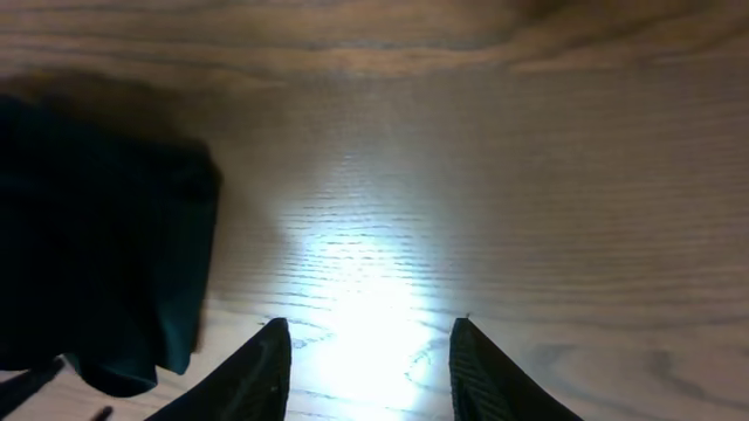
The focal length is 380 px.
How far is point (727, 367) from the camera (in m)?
0.241
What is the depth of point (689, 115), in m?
0.211
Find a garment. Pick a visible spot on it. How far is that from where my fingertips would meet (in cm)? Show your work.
Where the fingertips would meet: pixel (370, 348), depth: about 9.5 cm
Garment: pixel (110, 197), depth: about 24.6 cm
Ahead = object depth - fingertip depth = 24.6 - 9.5 = 15.1 cm
Right of the fingertips: about -17.0 cm
Down from the fingertips: about -4.3 cm
Distance = sqrt(ahead^2 + right^2 + down^2) = sqrt(15.1^2 + (-17.0)^2 + (-4.3)^2) = 23.1 cm
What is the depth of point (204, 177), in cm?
26.9
